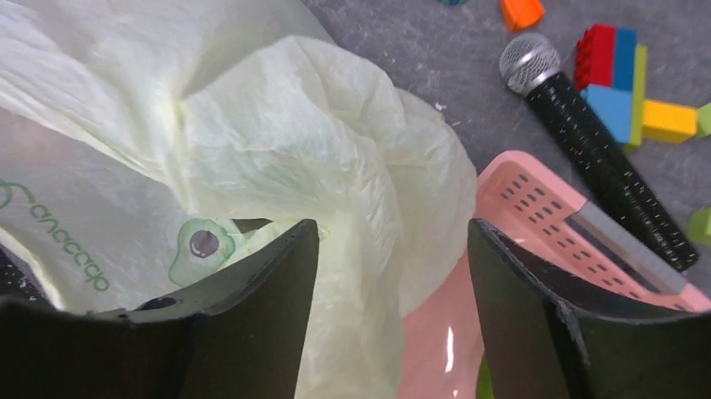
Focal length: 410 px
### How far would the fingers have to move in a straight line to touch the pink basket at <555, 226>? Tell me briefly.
Estimated at 202 mm.

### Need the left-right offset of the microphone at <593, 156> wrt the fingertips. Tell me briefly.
163 mm to the right, more or less.

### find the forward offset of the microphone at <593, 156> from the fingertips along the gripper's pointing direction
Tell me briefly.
Roughly 146 mm.

